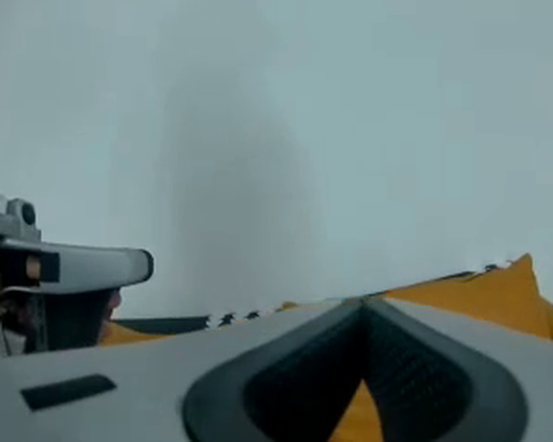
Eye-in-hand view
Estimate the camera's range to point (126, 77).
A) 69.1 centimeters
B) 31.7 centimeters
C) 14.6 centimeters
A
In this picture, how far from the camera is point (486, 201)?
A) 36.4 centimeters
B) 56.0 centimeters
B
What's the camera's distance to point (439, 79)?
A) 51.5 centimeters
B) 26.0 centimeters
A
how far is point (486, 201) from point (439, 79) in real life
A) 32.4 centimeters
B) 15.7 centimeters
A
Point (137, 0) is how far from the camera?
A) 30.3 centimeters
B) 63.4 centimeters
B
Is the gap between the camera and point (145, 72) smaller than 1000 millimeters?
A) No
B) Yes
B
